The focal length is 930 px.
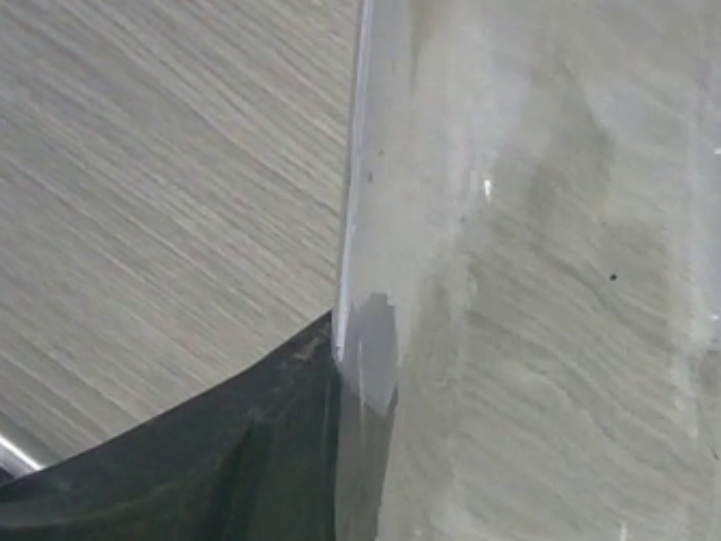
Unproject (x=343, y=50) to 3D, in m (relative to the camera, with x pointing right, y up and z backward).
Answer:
(-0.004, 0.061, -0.260)

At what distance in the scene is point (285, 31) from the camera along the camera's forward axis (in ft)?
0.874

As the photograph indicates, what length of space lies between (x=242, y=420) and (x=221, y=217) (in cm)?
19.4

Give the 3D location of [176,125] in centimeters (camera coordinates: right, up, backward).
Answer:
(-5.2, 4.3, -29.0)

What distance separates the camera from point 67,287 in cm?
32.5

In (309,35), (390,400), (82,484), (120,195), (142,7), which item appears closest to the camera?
(82,484)

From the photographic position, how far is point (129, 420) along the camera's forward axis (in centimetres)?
33.0

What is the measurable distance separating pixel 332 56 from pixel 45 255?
123mm

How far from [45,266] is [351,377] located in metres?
0.227

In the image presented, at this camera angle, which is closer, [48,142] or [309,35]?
[309,35]

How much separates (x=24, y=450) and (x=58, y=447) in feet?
0.044

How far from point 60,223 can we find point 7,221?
21mm

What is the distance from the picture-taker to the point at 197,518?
9.0 centimetres

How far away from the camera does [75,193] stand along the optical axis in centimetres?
31.3

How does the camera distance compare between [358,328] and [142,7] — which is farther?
[142,7]

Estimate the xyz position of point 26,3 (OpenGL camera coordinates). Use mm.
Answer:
(-97, 81, -301)

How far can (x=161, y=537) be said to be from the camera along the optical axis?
0.273 ft

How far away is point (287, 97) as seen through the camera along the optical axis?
0.272 metres

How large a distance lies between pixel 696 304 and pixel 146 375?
0.785 ft

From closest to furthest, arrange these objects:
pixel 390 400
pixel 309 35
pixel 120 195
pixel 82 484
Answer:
pixel 82 484 < pixel 390 400 < pixel 309 35 < pixel 120 195

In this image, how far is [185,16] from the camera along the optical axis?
279 millimetres

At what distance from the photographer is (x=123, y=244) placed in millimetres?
311

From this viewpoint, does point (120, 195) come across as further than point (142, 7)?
Yes
